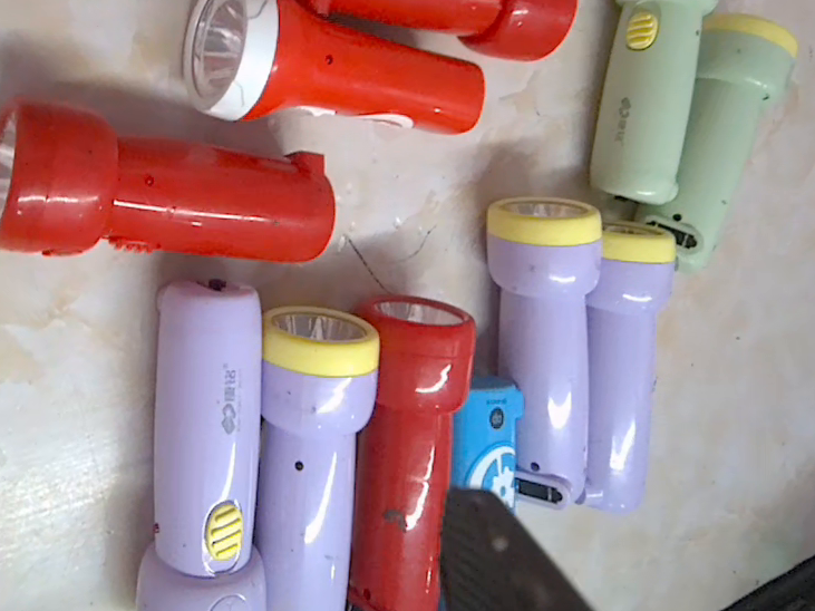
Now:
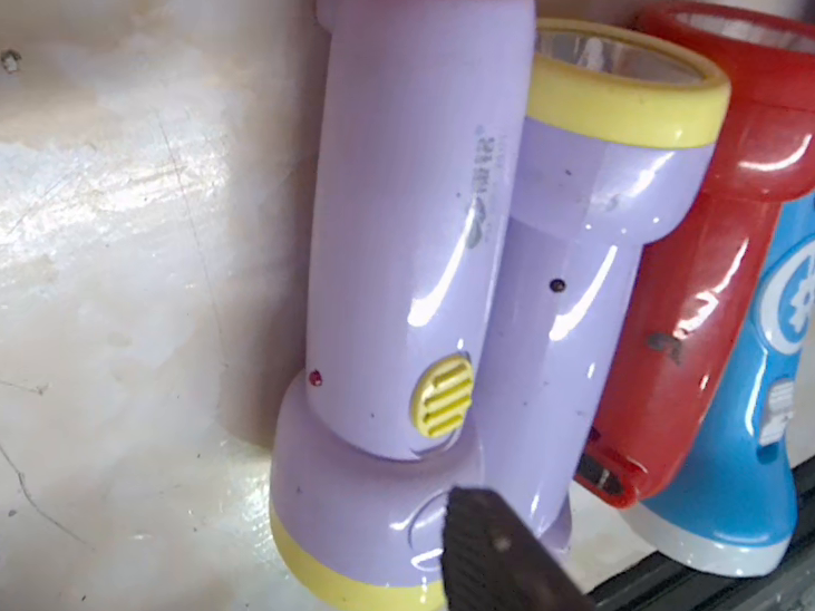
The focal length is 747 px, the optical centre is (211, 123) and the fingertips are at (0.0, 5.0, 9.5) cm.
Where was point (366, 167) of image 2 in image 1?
[172, 389]
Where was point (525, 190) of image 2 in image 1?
[269, 404]
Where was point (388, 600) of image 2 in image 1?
out of view
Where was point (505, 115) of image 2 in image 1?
[244, 359]
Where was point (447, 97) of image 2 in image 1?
[207, 350]
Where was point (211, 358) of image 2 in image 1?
[99, 526]
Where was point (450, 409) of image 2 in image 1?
[229, 539]
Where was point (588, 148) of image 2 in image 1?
[295, 377]
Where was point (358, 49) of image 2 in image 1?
[167, 325]
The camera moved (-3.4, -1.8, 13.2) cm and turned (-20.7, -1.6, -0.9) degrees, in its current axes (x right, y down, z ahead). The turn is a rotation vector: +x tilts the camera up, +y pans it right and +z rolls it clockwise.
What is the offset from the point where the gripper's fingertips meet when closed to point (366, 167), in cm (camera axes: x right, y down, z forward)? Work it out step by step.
In image 1: (172, 389)
Lens distortion: small
Without the rotation = (172, 389) rotated by (20.7, 1.6, 0.9) degrees = (193, 108)
Disparity in x = 193 − 366 = -173 px
Pixels from centre = 193 − 211 = -18 px
Depth = (focal length × move right − pixels from centre × move ahead) / disparity = (747 × (-3.4) − (-18) × 13.2) / (-173) = (-2539.8 − (-237.6)) / (-173) = -2302.2 / (-173) = 13.3 cm
Right of the camera = (x − centre x) × depth / focal length = (366 − 211) × 13.3 / 747 = 2.8 cm
Down from the camera = (y − centre y) × depth / focal length = (167 − 123) × 13.3 / 747 = 0.8 cm
From the fingertips = (right, down, depth) − fingertips = (2.8, 0.8, 13.3) − (0.0, 5.0, 9.5) = (2.8, -4.2, 3.8) cm
Between the fingers? no
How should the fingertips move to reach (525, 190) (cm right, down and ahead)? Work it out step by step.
In image 1: (269, 404)
Lens distortion: small
Without the rotation = (269, 404) rotated by (20.7, 1.6, 0.9) degrees = (284, 123)
Disparity in x = 284 − 525 = -241 px
Pixels from centre = 284 − 211 = 73 px
Depth = (focal length × move right − pixels from centre × move ahead) / disparity = (747 × (-3.4) − 73 × 13.2) / (-241) = (-2539.8 − 963.6) / (-241) = -3503.4 / (-241) = 14.5 cm
Right of the camera = (x − centre x) × depth / focal length = (525 − 211) × 14.5 / 747 = 6.1 cm
Down from the camera = (y − centre y) × depth / focal length = (190 − 123) × 14.5 / 747 = 1.3 cm
From the fingertips = (right, down, depth) − fingertips = (6.1, 1.3, 14.5) − (0.0, 5.0, 9.5) = (6.1, -3.7, 5.0) cm
Between the fingers? no
